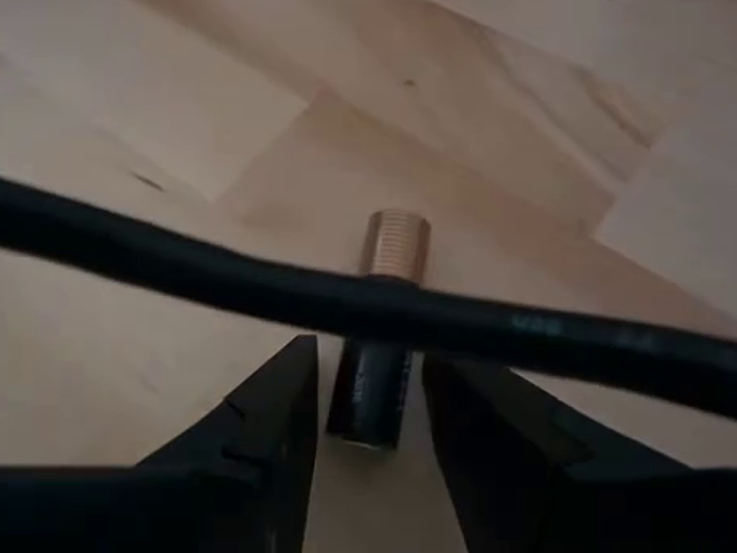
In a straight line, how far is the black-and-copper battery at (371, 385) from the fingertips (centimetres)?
1 centimeter.
